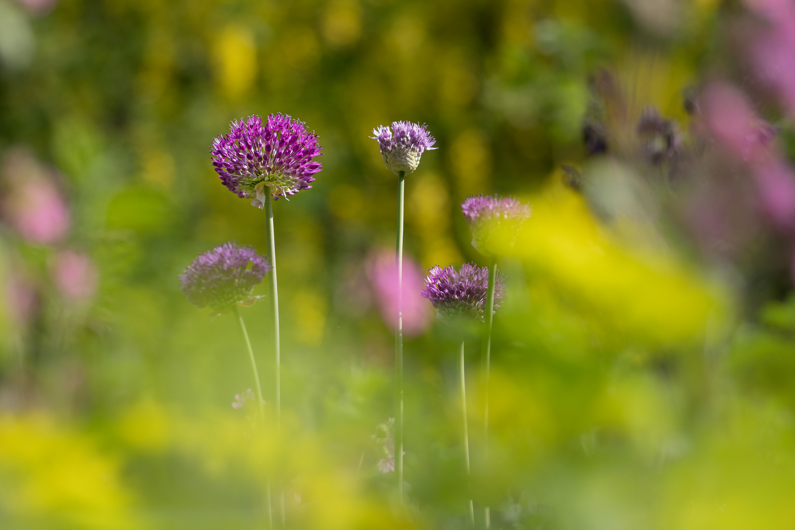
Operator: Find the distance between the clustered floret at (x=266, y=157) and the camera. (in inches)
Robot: 28.3
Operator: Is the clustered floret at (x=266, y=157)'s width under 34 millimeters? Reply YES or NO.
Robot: NO
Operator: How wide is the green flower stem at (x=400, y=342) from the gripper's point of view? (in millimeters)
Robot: 5
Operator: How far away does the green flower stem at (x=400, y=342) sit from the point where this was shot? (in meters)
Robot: 0.681
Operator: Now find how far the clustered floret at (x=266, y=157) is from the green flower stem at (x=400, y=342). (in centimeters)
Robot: 17.3
